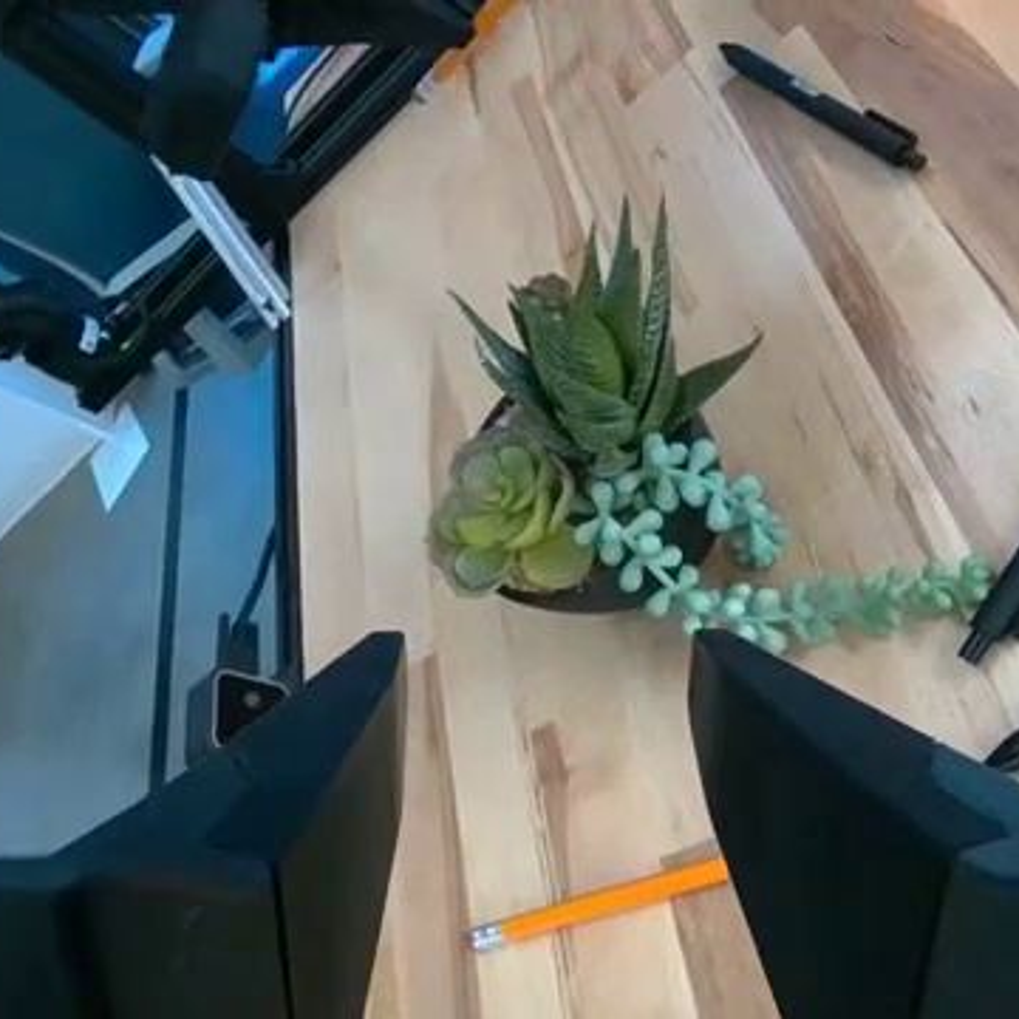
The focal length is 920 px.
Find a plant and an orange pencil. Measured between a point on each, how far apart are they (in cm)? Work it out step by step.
Plant: at (590, 383), depth ≈ 28.5 cm
Orange pencil: at (655, 890), depth ≈ 30.7 cm
Gap in the image plane ≈ 16.8 cm
Depth gap = 30.7 - 28.5 = 2.2 cm
Distance = √(gap in the image plane² + depth gap²) = √(16.8² + 2.2²) = 16.9 cm
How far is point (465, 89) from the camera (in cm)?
60.2
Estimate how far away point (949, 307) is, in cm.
31.4
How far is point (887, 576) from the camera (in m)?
0.290
